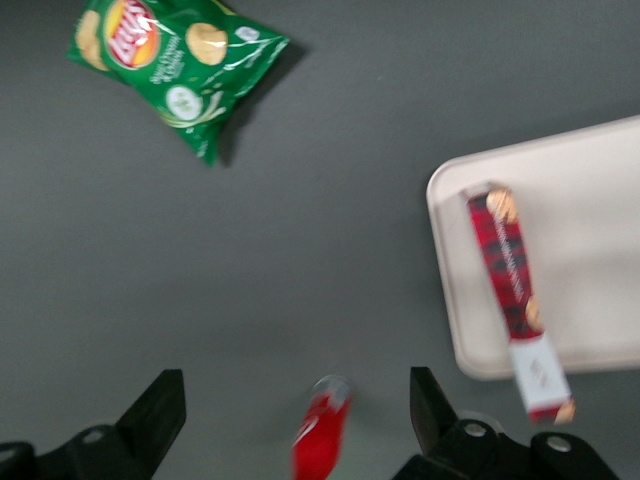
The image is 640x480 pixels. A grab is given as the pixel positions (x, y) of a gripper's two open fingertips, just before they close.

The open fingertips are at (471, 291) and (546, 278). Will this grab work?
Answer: Yes

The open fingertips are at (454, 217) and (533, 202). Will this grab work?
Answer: No

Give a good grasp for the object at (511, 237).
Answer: [[484, 303], [540, 290]]

